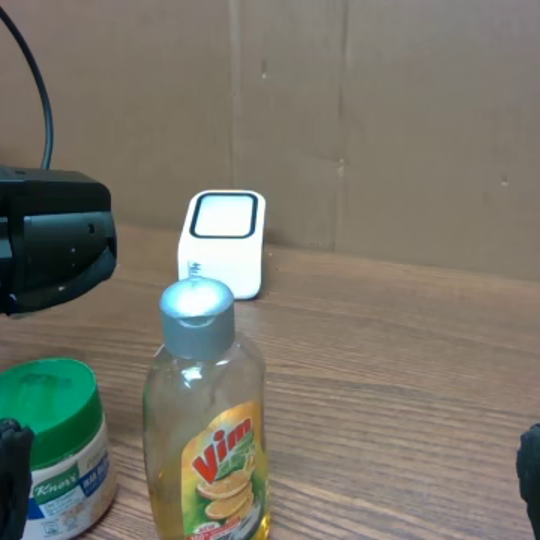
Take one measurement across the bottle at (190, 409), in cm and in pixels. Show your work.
Actual size ≈ 5.4 cm
Edge pixels: (144, 411), (261, 407)
Size in pixels = √((261 - 144)² + (411 - 407)²) = 117 px
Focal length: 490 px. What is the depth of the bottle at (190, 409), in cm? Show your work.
Depth = focal length × actual size / size in pixels = 490 × 5.4 / 117 = 22.6 cm
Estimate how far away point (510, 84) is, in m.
0.511
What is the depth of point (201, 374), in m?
0.215
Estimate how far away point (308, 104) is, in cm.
59.4
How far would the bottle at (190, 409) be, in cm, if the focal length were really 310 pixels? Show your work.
Depth = focal length × actual size / size in pixels = 310 × 5.4 / 117 = 14.3 cm
